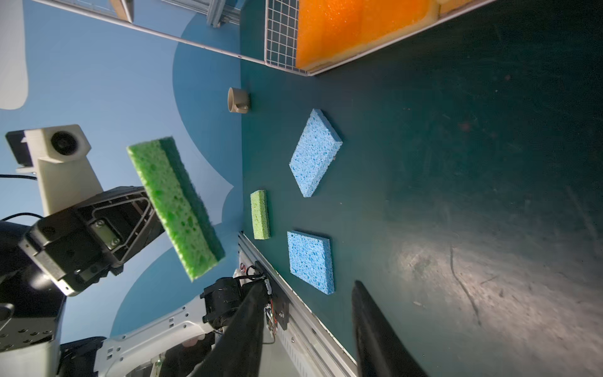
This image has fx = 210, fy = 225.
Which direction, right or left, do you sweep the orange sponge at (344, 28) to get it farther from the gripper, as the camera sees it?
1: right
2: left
1
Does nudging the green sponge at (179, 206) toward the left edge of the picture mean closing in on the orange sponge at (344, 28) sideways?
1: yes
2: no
2
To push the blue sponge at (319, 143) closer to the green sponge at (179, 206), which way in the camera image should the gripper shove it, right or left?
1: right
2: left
2
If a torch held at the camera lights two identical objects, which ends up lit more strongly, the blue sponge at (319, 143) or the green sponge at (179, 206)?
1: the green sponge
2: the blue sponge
1
